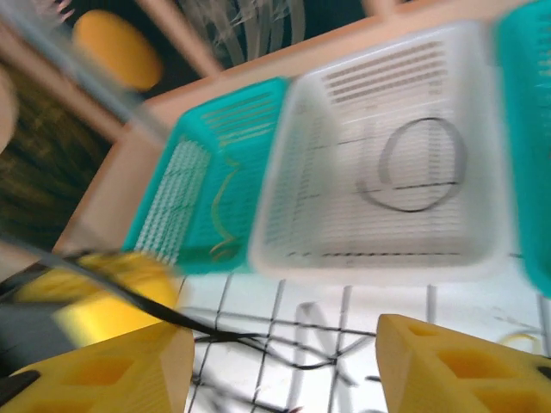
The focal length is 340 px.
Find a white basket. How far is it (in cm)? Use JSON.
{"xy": [318, 230], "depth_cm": 49.1}
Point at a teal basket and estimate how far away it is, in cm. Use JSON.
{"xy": [194, 218], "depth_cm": 65.5}
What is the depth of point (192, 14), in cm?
58.6
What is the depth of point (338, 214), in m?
0.49
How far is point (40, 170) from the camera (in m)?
0.67
